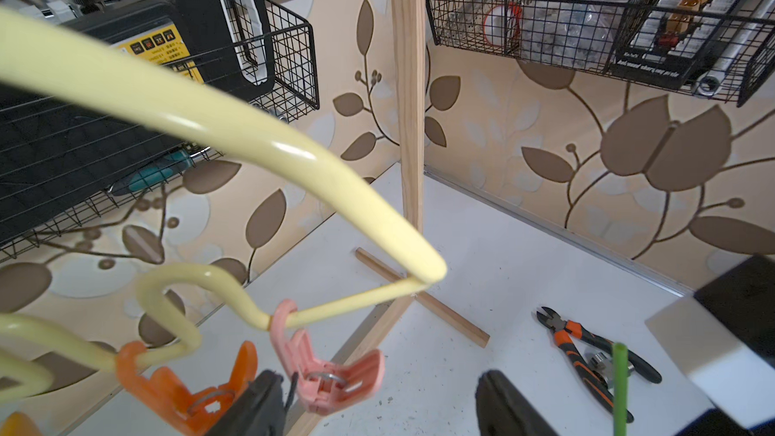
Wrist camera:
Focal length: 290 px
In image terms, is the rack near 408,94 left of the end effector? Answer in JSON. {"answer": false}
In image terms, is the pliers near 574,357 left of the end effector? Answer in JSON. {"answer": false}
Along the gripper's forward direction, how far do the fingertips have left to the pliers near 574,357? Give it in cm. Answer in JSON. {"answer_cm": 22.6}
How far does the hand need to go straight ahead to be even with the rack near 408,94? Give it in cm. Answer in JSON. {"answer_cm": 22.4}
